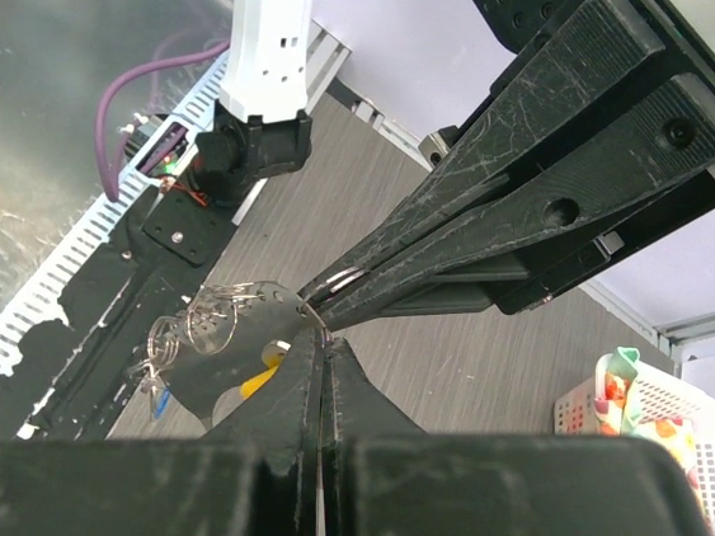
Work out how far the spot at [340, 313] is from the camera's viewpoint. Report lengths in millimetres.
=> Roughly 162 mm from the viewpoint.
Do you think the spot at [306, 142] or the spot at [528, 79] is closer to the camera?
=> The closer one is the spot at [528, 79].
What's the depth to the spot at [282, 370], in millimetres?
=> Roughly 114 mm.
What depth does the camera see the spot at [460, 102] at, in millimetres?
=> Approximately 784 mm.
How far from the camera would you say the spot at [620, 344] is, in millimetres?
=> Around 856 mm.
What's the depth to the spot at [481, 361], in millimetres?
=> Approximately 699 mm.
